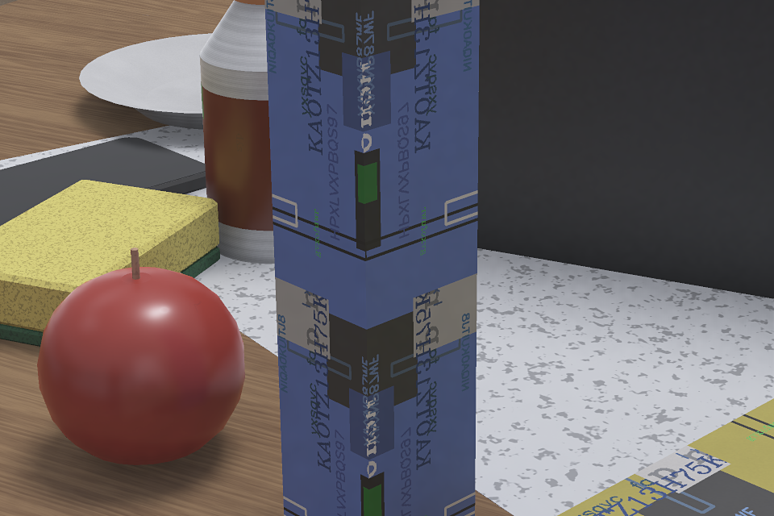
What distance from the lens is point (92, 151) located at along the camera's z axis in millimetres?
874

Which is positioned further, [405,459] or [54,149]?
[54,149]

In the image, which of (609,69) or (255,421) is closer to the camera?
(255,421)

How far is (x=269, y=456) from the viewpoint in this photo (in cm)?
60.3

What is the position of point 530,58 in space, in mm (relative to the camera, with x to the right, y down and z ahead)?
(59, -81, 731)

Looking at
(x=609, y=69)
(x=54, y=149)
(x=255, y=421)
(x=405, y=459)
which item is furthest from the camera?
(x=54, y=149)

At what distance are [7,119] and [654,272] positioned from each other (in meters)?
0.383

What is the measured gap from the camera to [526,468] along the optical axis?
1.946 feet

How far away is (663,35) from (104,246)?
0.768ft

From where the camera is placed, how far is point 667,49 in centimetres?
70.4

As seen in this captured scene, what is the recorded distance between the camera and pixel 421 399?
518 millimetres

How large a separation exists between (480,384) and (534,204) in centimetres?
12.6

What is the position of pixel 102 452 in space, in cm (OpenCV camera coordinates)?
(-9.1, 6.3, 57.9)

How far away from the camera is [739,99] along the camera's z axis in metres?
0.697

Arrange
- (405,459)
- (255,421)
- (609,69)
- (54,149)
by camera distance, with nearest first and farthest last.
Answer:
(405,459), (255,421), (609,69), (54,149)

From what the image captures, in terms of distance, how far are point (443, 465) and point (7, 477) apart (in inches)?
6.03

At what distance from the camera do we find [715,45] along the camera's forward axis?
0.694 metres

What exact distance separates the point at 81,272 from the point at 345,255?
215 mm

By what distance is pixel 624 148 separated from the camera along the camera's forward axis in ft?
2.384

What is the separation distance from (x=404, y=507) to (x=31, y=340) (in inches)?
8.48

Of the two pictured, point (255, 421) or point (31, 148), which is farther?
point (31, 148)

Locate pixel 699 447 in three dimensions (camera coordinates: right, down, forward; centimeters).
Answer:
(9.1, 5.5, 52.3)

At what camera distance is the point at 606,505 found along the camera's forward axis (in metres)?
0.492
